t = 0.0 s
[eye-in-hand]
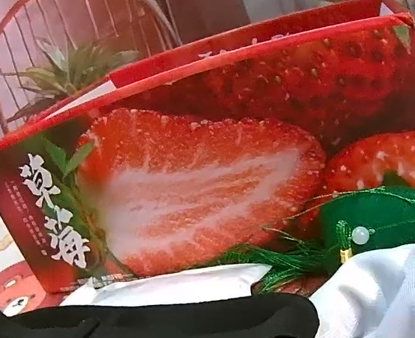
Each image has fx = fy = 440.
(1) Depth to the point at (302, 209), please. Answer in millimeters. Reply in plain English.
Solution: Close to 247 mm.
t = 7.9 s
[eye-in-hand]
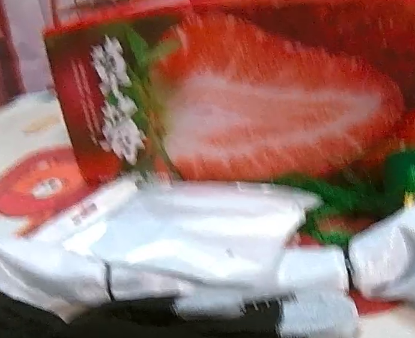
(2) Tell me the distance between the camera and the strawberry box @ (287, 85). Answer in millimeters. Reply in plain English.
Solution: 254 mm.
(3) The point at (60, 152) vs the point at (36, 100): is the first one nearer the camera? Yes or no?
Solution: yes
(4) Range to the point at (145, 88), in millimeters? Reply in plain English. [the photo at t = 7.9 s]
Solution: Depth: 298 mm.
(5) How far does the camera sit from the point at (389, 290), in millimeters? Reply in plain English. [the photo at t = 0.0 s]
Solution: Looks like 162 mm.
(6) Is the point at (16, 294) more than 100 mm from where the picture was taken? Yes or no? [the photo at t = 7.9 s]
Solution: yes
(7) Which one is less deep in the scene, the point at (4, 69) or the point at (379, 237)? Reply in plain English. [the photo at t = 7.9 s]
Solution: The point at (379, 237) is closer to the camera.
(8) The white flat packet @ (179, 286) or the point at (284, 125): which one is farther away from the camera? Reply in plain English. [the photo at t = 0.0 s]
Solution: Farther: the white flat packet @ (179, 286)
